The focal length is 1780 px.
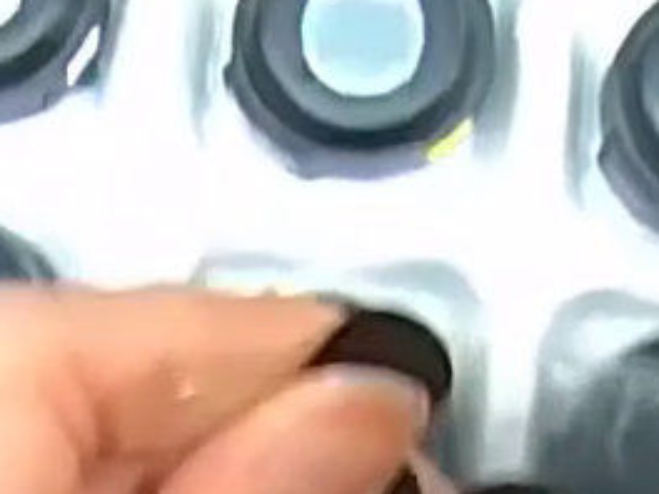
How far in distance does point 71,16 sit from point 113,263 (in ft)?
0.093

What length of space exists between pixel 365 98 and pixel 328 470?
60 millimetres

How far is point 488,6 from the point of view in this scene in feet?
0.661

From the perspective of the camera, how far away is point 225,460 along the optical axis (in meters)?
0.149

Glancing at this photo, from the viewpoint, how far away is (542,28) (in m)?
0.202

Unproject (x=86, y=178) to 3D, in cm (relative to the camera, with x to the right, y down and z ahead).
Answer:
(-2.8, -0.8, 20.5)

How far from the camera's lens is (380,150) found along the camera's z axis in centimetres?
20.1

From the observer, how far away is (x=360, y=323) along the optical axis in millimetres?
151

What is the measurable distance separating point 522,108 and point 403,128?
0.014 meters

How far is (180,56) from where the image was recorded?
0.206 meters

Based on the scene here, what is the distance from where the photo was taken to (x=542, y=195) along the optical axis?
7.92 inches

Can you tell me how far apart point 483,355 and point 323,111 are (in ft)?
0.107

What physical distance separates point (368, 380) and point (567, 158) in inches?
2.44

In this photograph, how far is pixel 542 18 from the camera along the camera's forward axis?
202mm

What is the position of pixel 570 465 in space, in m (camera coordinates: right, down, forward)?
(0.026, 0.024, 0.194)

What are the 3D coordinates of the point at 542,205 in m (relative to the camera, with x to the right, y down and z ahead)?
(0.024, -0.005, 0.201)

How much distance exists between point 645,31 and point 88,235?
6.7 cm

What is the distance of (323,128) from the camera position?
199 mm
